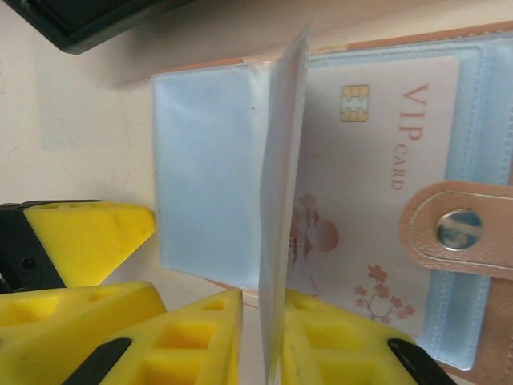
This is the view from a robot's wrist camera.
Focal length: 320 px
**What's the camera depth reading for the pale VIP card at (377, 160)? Use millimetres. Number only.**
100

**hmm, the pale VIP card at (377, 160)... left of my hand or right?**
right

**Give the up/down error between the gripper's forward axis and the pale VIP card at (377, 160), measured in the wrist camera view. Use millimetres.**
up 36

